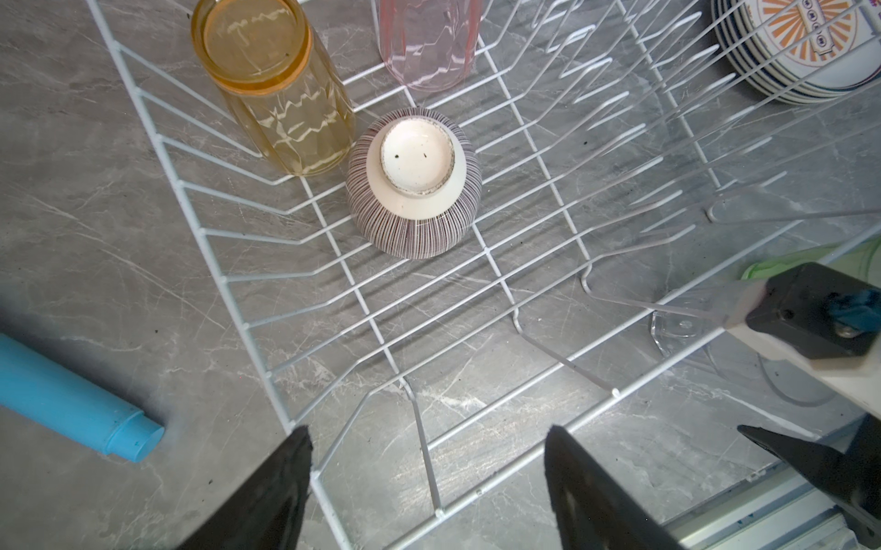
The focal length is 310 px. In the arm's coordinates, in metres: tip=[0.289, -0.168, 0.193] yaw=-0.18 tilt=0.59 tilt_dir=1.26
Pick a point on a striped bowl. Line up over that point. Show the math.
Striped bowl: pixel (412, 184)
Going straight down, the gripper lands at: (408, 358)
Offset right in the image ≈ 0.000 m
Offset up in the image ≈ 0.117 m
Image right, in the arm's axes = (cos(yaw), sin(yaw)) = (cos(-0.18), sin(-0.18)) = (0.984, -0.179)
Image up, in the arm's axes = (-sin(yaw), cos(yaw)) = (0.179, 0.984)
Move = offset right × image right + offset up × image up = 0.000 × (0.984, -0.179) + 0.117 × (0.179, 0.984) = (0.021, 0.115) m
Target = tip + move = (0.289, -0.168) + (0.021, 0.115) = (0.310, -0.053) m
Distance to move = √(0.021² + 0.115²) = 0.117 m
Lined up already (within 0.02 m)? 0.117 ≥ 0.02, so no
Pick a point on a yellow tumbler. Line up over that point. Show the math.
Yellow tumbler: pixel (281, 95)
Going straight down, the gripper lands at: (408, 358)
Offset right in the image ≈ -0.076 m
Offset up in the image ≈ 0.154 m
Image right, in the arm's axes = (cos(yaw), sin(yaw)) = (cos(-0.18), sin(-0.18)) = (0.984, -0.179)
Image up, in the arm's axes = (-sin(yaw), cos(yaw)) = (0.179, 0.984)
Move = offset right × image right + offset up × image up = -0.076 × (0.984, -0.179) + 0.154 × (0.179, 0.984) = (-0.047, 0.165) m
Target = tip + move = (0.289, -0.168) + (-0.047, 0.165) = (0.242, -0.003) m
Distance to move = √((-0.047)² + 0.165²) = 0.172 m
Lined up already (within 0.02 m)? 0.172 ≥ 0.02, so no
